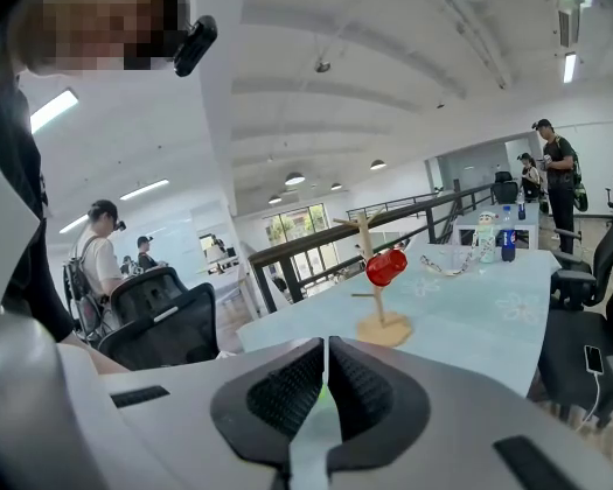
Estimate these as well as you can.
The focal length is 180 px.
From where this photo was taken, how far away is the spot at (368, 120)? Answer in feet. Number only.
15.0
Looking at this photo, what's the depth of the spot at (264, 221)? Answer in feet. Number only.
21.9
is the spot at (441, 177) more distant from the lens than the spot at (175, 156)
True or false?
True
